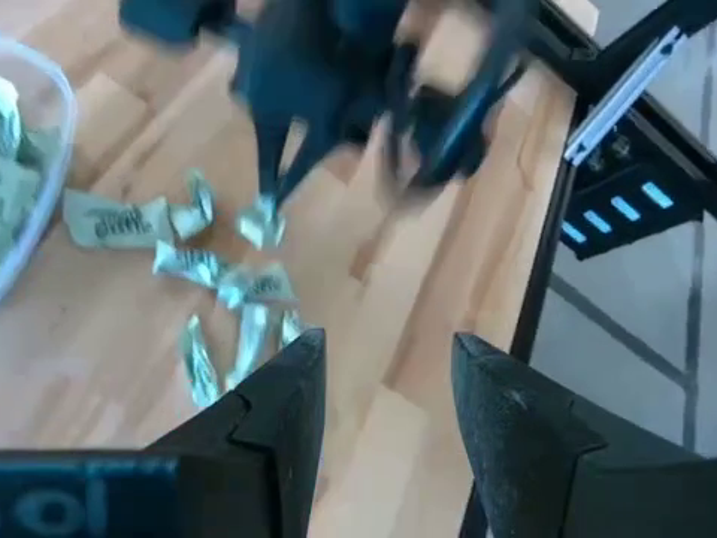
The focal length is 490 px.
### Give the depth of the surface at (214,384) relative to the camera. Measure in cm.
The surface at (214,384) sits about 28.1 centimeters away.

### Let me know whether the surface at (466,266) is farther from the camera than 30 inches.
Nope.

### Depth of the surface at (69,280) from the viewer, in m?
Roughly 0.264 meters.

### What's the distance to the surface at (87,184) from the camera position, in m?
Roughly 0.284 meters from the viewpoint.

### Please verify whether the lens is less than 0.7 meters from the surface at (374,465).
Yep.

